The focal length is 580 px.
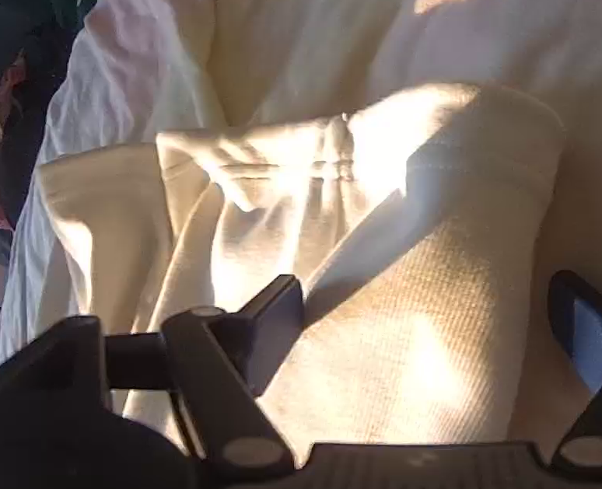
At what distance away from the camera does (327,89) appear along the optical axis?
25.4cm

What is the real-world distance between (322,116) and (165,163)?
0.301ft

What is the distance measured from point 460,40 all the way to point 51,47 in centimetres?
117.4

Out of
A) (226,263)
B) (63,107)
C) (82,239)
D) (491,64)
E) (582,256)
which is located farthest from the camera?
(63,107)

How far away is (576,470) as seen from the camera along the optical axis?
0.178ft

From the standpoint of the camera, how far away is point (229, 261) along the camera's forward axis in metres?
0.262

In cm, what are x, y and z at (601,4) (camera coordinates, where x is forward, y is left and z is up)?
(14.5, -8.9, 7.1)

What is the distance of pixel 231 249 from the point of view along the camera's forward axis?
0.264m

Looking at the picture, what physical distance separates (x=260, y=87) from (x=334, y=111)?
0.232 ft

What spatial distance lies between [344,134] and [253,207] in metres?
0.074

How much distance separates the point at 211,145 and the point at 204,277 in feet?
0.212

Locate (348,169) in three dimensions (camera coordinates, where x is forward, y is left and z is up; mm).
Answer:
(199, -16, 26)

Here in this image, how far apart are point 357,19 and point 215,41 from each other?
127mm

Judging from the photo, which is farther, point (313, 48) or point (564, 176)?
point (313, 48)

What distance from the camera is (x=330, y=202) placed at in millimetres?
206

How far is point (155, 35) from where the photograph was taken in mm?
425

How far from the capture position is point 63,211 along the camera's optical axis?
1.083 feet

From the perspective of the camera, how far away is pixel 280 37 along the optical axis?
30.0cm

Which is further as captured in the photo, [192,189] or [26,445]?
[192,189]

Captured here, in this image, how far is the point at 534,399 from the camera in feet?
0.479

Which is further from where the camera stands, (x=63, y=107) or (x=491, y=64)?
(x=63, y=107)

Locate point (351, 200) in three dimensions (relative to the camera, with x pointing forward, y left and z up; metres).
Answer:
(0.198, -0.018, 0.015)

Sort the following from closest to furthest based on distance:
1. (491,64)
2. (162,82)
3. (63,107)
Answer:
(491,64) → (162,82) → (63,107)
